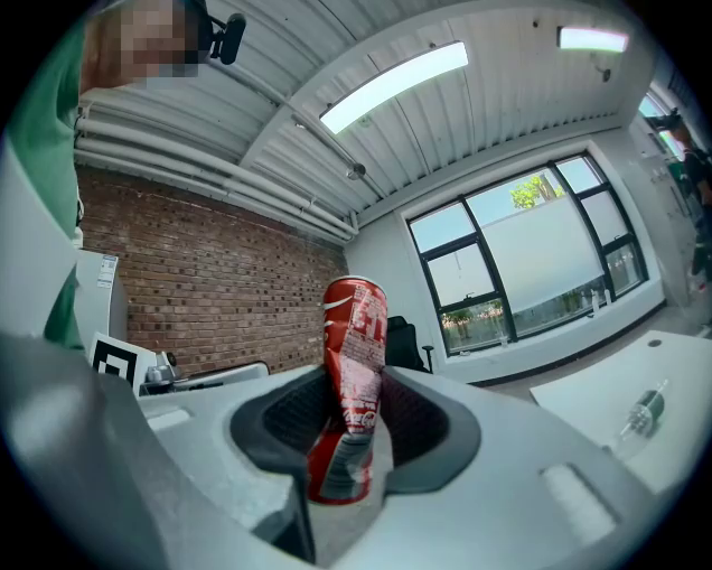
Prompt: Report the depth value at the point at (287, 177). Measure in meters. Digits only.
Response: 1.72

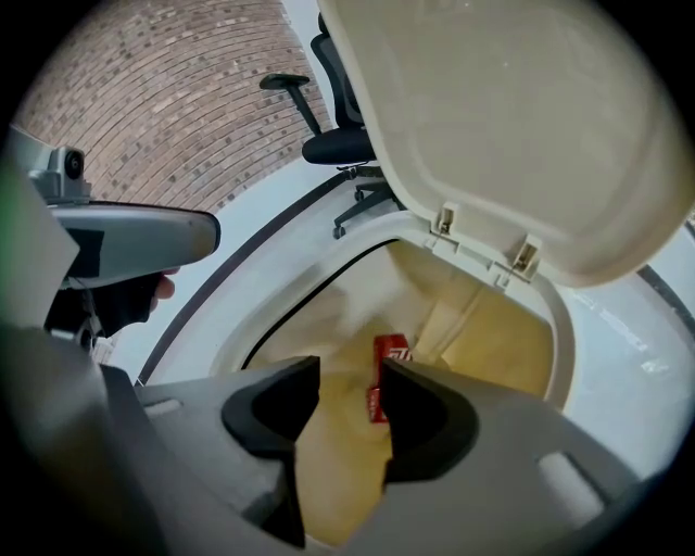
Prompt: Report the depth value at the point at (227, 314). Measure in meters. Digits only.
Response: 0.80

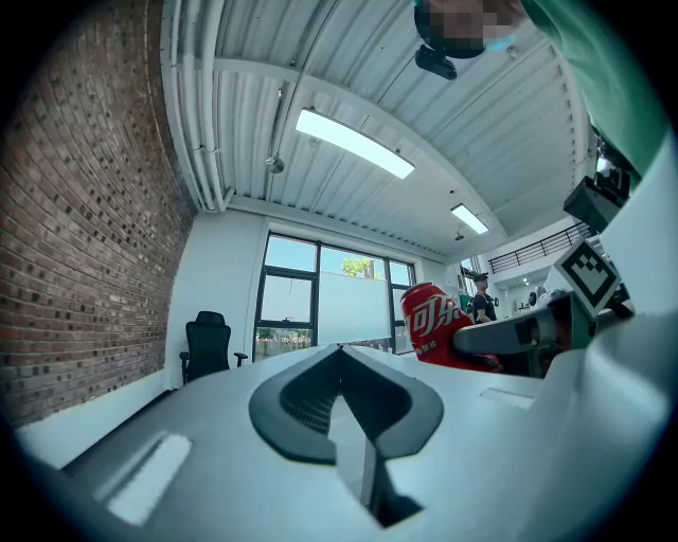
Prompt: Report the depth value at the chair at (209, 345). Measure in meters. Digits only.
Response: 1.38

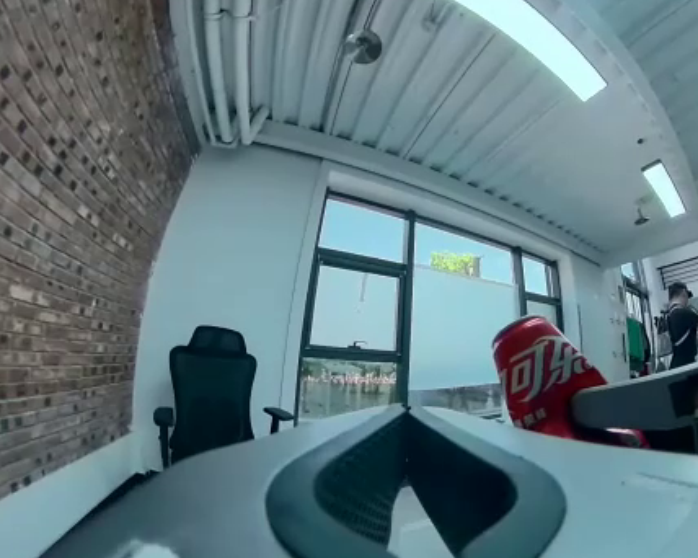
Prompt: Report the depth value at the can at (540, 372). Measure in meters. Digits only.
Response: 0.13

